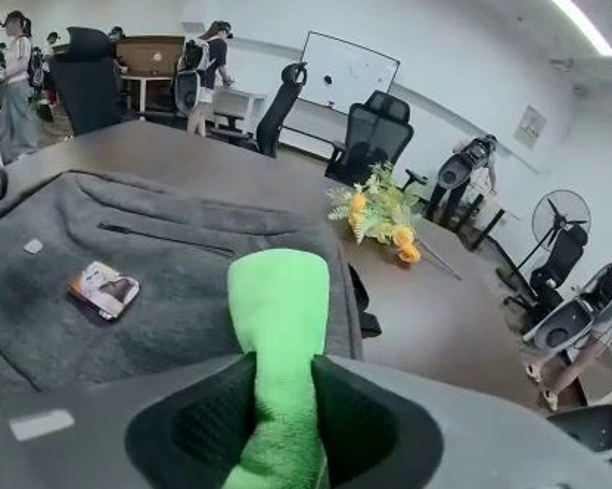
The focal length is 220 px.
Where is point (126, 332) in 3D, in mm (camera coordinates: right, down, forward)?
(-139, 69, 135)

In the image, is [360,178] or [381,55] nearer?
[360,178]

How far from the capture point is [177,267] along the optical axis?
184mm

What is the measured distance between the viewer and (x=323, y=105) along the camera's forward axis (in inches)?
105.63

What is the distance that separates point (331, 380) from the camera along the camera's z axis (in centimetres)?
8.1

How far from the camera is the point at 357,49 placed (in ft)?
7.254

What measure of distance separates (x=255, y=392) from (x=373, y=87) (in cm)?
325.2

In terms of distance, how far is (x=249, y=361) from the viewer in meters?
0.088

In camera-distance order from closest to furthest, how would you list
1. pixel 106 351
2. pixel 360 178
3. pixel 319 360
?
1. pixel 319 360
2. pixel 106 351
3. pixel 360 178

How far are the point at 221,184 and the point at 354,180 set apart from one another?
1.442 meters

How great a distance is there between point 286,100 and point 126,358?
4.906 ft

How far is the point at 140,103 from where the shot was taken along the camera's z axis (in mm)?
2524

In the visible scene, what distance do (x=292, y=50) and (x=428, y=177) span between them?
2.672m

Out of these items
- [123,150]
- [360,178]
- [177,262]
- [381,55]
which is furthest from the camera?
[381,55]

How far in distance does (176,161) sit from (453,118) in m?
3.534

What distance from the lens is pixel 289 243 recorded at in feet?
0.726

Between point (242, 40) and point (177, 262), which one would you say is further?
point (242, 40)

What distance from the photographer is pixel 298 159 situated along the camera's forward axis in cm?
302.8

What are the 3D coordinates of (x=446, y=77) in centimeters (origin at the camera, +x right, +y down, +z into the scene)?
(187.9, -217.6, 228.3)

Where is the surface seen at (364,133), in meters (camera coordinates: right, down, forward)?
(0.451, -0.832, 1.558)

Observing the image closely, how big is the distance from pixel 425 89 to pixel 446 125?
58.7 centimetres

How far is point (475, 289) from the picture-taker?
0.459 meters
